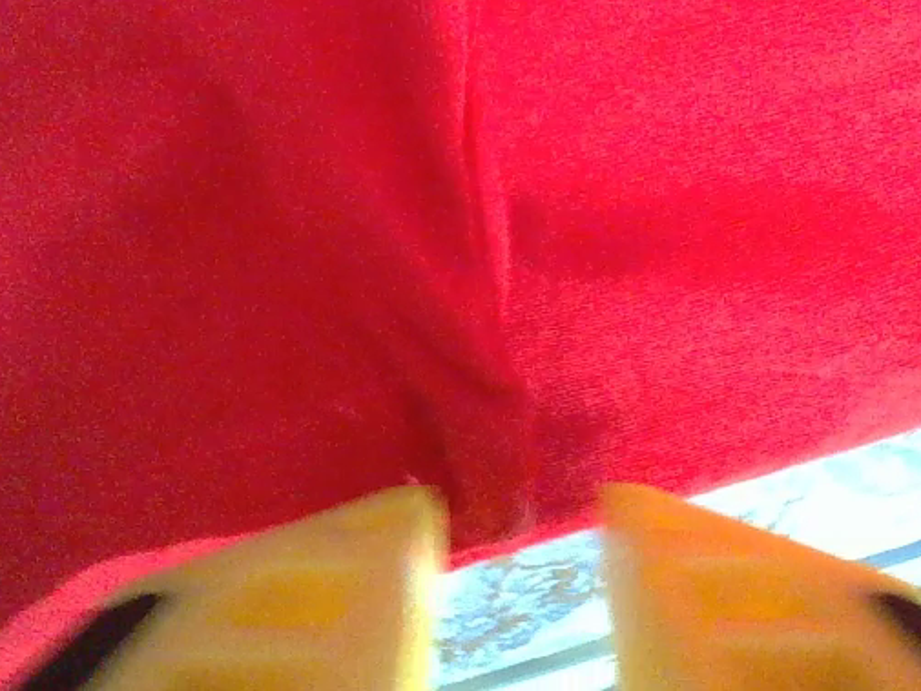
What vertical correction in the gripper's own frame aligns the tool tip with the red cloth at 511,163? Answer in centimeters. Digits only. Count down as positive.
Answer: -4.5
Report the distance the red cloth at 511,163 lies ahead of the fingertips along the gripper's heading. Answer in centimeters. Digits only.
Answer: 1.2
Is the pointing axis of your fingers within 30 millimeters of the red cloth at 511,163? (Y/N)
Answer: N.
